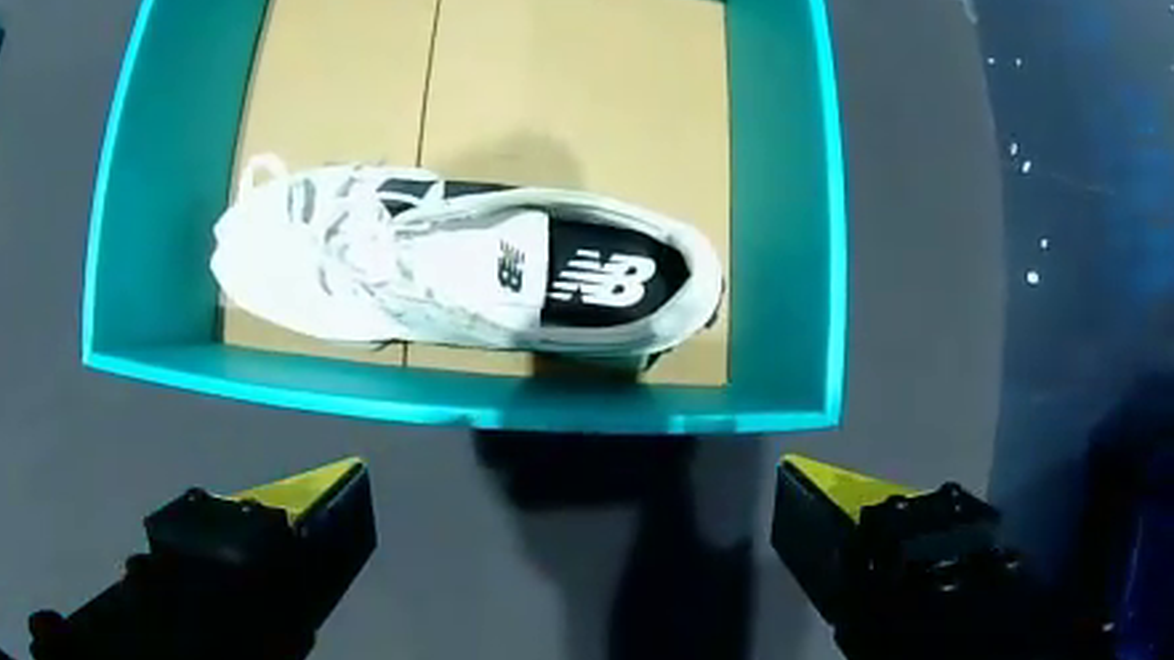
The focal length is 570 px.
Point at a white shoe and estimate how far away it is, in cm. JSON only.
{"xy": [467, 264], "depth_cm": 26.4}
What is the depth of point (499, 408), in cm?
22.1
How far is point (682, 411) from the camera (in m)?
0.239
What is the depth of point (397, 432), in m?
0.348
